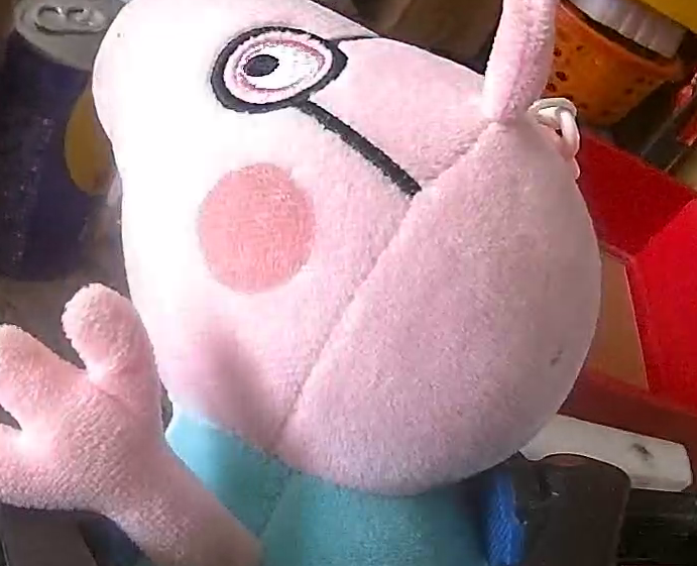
In this picture, how far from the camera is pixel (508, 172)? Round it. From the viewpoint of this photo, pixel (508, 172) is 4 inches away.
Tell me the distance from the camera to pixel (152, 174). Round it. Relative to the camera, pixel (152, 174) sits at a depth of 4 inches.
How much distance separates the camera from pixel (393, 301)? Round it. From the lens, pixel (393, 301) is about 4 inches away.
distance camera pixel (551, 286)
Round it. The range from the camera to pixel (551, 286) is 4 inches.
Are the camera and pixel (504, 507) more than 7.7 inches apart? Answer yes or no. No.
